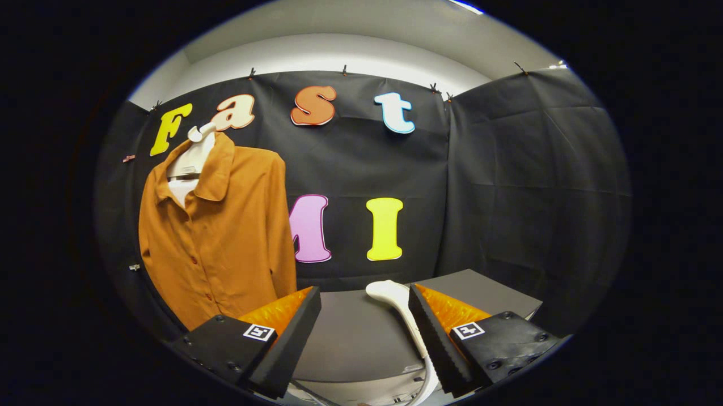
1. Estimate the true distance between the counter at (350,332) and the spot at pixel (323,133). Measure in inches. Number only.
31.0
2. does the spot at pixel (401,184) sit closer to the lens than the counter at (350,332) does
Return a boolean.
False
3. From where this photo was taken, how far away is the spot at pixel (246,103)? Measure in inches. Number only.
23.7
